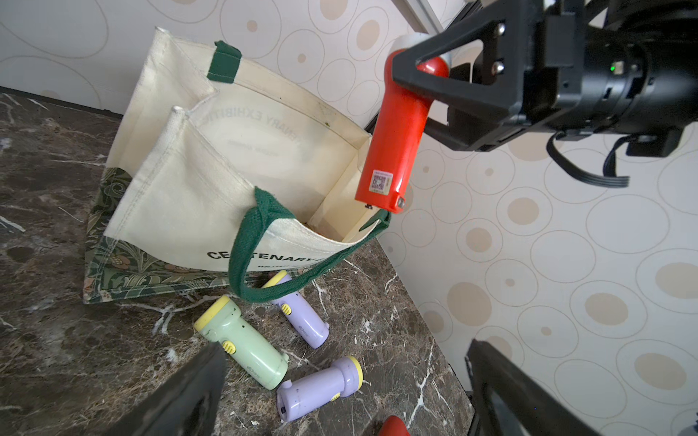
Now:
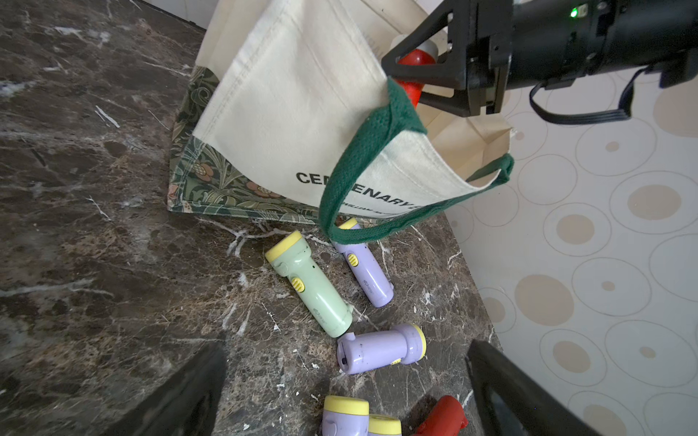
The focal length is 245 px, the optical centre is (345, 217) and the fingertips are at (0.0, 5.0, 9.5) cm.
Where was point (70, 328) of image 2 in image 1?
out of view
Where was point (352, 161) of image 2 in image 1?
[242, 246]
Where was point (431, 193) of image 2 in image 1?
[321, 251]
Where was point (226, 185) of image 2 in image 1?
[145, 269]
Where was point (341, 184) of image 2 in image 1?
[238, 262]
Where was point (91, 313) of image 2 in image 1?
out of view
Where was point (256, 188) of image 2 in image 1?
[175, 268]
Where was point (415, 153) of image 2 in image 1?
[292, 230]
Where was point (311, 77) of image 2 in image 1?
[200, 188]
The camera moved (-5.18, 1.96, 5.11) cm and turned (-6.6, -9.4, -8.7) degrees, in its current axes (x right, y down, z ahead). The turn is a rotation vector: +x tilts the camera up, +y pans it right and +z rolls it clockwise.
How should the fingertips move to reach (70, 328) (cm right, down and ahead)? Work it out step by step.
Same point in image 1: out of view, so can't triangulate
Depth ≈ 17.2 cm
Right of the camera ≈ -19.4 cm
Down from the camera ≈ 7.3 cm
From the fingertips = (right, down, depth) − fingertips = (-19.4, 7.3, 17.2) − (0.0, 5.0, 9.5) = (-19.4, 2.3, 7.7) cm
Between the fingers? no
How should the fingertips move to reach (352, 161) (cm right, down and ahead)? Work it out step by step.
Same point in image 1: (242, 246)
Lens distortion: small
With the camera's turn undone = (242, 246) rotated by (6.6, 9.4, 8.7) degrees = (286, 205)
Parallax in x = 286 − 352 = -66 px
Pixels from centre = 286 − 345 = -59 px
Depth = (focal length × move right − pixels from centre × move ahead) ÷ parallax = (245 × (-5.18) − (-59) × 5.11) ÷ (-66) = (-1269.1 − (-301.49)) ÷ (-66) = -967.61 ÷ (-66) = 14.7 cm
Right of the camera ≈ 0.4 cm
Down from the camera ≈ -3.2 cm
From the fingertips = (right, down, depth) − fingertips = (0.4, -3.2, 14.7) − (0.0, 5.0, 9.5) = (0.4, -8.2, 5.2) cm
Between the fingers? no
